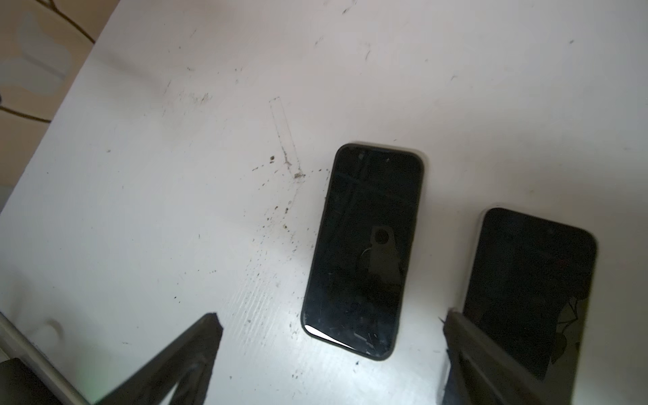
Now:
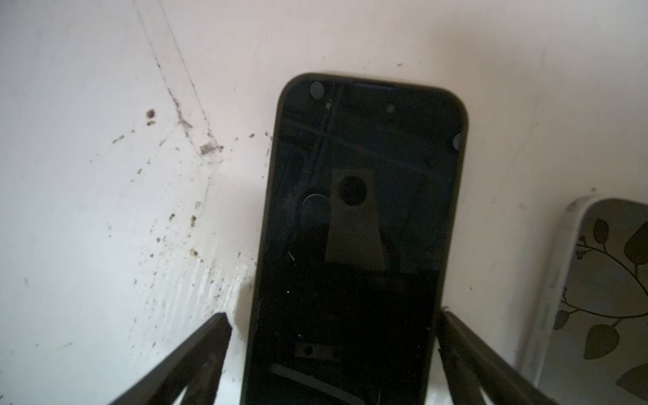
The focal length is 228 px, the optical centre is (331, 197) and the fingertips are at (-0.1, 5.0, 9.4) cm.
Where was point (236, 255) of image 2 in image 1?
[306, 229]
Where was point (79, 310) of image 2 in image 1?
[223, 252]
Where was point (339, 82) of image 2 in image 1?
[364, 148]
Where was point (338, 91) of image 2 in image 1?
[365, 150]
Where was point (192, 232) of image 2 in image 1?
[285, 216]
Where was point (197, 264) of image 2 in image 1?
[286, 232]
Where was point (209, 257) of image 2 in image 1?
[292, 229]
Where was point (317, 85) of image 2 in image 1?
[354, 148]
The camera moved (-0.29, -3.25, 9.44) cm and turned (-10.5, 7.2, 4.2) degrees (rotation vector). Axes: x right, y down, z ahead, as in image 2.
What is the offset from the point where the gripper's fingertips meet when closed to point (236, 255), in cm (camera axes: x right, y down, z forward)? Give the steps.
Match in image 1: (306, 229)
Lens distortion: small
With the camera's turn undone = (306, 229) rotated by (10.5, -7.2, -4.2) degrees = (278, 190)
Parallax in y = 190 - 255 = -65 px
Pixels from centre = 190 - 197 = -7 px
Depth = (focal length * move down - pixels from centre * move ahead) / parallax = (228 * (-3.25) - (-7) * 9.44) / (-65) = (-741 - (-66.08)) / (-65) = -674.92 / (-65) = 10.4 cm
Right of the camera ≈ -4.4 cm
Down from the camera ≈ 2.5 cm
From the fingertips = (right, down, depth) - fingertips = (-4.4, 2.5, 10.4) - (-0.1, 5.0, 9.4) = (-4.3, -2.5, 1.0) cm
Would the fingertips close on that exact spot? no
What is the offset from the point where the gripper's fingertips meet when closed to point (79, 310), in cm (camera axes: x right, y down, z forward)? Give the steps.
Match in image 1: (223, 252)
Lens distortion: small
With the camera's turn undone = (223, 252) rotated by (10.5, -7.2, -4.2) degrees = (193, 220)
Parallax in x = 193 - 79 = 114 px
Pixels from centre = 193 - 331 = -138 px
Depth = (focal length * move right - pixels from centre * move ahead) / parallax = (228 * (-0.29) - (-138) * 9.44) / 114 = (-66.12 - (-1302.72)) / 114 = 1236.6 / 114 = 10.8 cm
Right of the camera ≈ -12.0 cm
Down from the camera ≈ 5.0 cm
From the fingertips = (right, down, depth) - fingertips = (-12.0, 5.0, 10.8) - (-0.1, 5.0, 9.4) = (-11.9, 0.0, 1.4) cm
Would the fingertips close on that exact spot? no
